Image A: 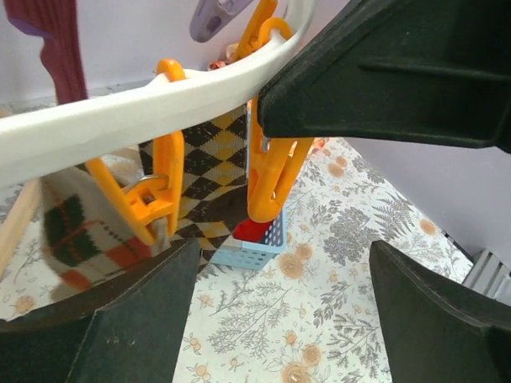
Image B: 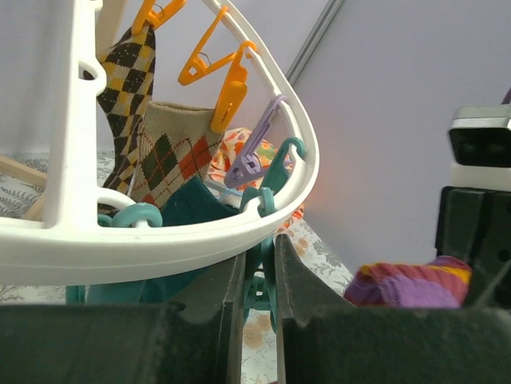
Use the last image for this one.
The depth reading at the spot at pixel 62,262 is 7.8 cm.
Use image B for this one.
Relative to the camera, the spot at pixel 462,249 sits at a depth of 23.4 cm.
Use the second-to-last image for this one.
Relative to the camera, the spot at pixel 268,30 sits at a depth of 13.7 cm.
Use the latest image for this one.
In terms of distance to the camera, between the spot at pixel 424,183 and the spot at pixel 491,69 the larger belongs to the spot at pixel 424,183.
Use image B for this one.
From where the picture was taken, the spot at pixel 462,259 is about 22.8 cm away.
